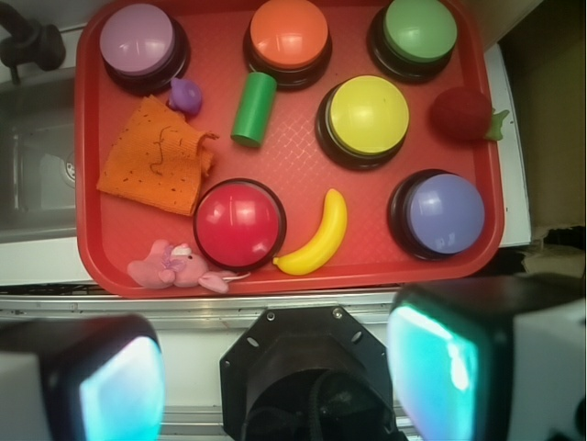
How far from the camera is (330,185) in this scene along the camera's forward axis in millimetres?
293

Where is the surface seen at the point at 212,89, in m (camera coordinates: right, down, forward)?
(-0.066, -0.134, 0.296)

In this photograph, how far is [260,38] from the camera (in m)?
0.267

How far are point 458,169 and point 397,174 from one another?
0.065 m

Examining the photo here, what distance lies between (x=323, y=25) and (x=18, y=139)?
32.2cm

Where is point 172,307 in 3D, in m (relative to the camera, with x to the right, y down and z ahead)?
(-0.098, 0.076, 0.277)

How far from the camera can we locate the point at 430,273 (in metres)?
0.284

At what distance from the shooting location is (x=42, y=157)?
0.939 feet

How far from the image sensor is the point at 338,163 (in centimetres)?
29.4

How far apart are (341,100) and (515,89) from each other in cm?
22.0

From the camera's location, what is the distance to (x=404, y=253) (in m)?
0.292

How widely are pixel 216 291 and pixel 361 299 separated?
134mm

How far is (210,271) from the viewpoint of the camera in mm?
268

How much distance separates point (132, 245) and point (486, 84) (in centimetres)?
38.8

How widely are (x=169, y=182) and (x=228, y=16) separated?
18.4 cm

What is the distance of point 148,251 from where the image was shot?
0.283 m

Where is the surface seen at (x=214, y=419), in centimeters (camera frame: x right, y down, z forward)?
(-6.0, 18.2, 27.4)

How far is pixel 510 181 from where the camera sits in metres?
0.307
